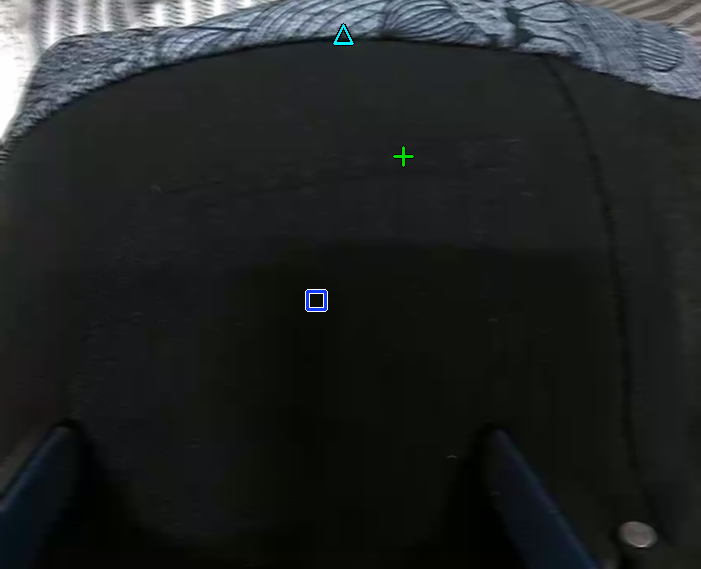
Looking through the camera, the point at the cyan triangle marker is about 123 mm away.
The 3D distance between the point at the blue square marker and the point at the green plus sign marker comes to 41 mm.
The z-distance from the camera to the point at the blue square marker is 105 mm.
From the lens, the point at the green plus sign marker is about 115 mm away.
